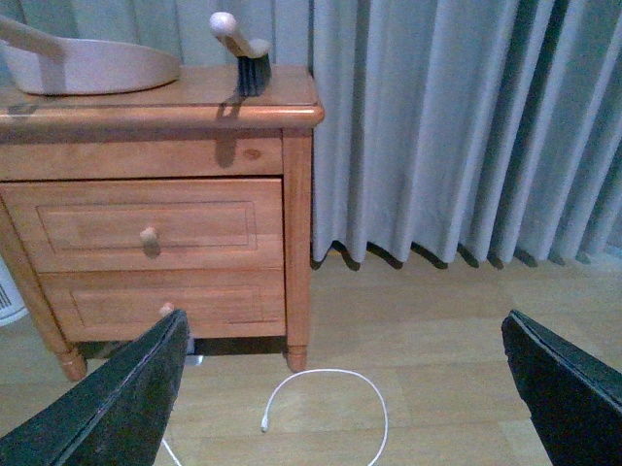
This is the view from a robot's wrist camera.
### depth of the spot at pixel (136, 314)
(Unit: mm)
632 mm, roughly.

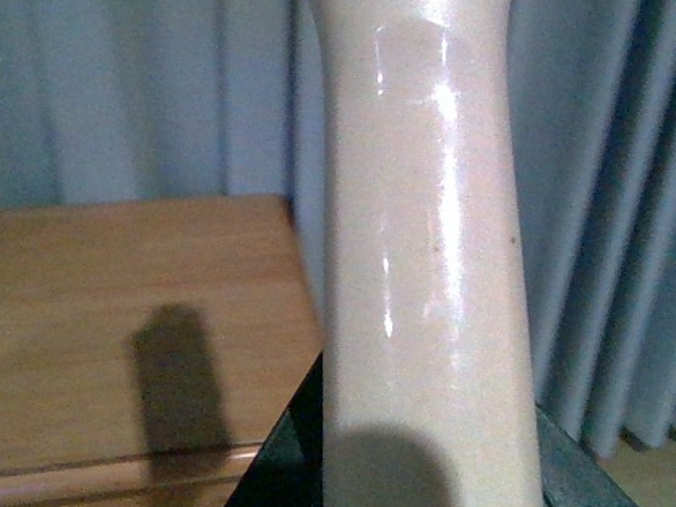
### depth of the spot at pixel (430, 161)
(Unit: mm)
72 mm, roughly.

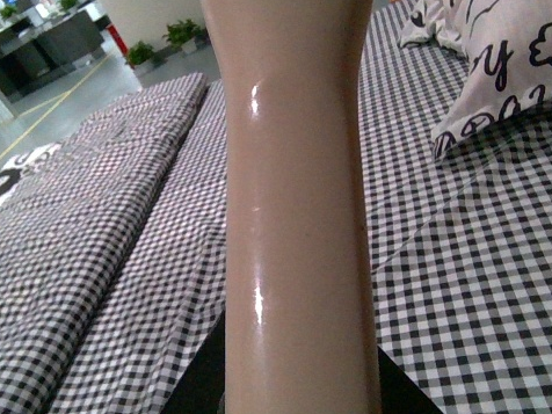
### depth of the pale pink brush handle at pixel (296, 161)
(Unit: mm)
72 mm, roughly.

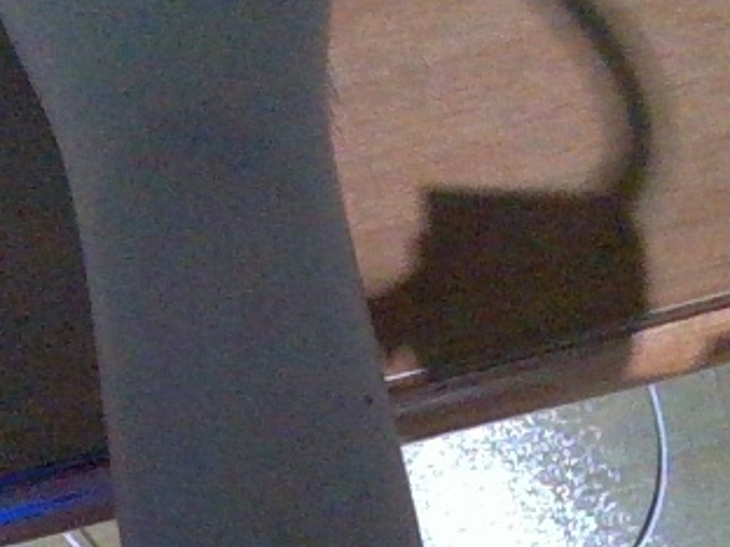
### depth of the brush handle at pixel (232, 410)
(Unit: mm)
82 mm, roughly.

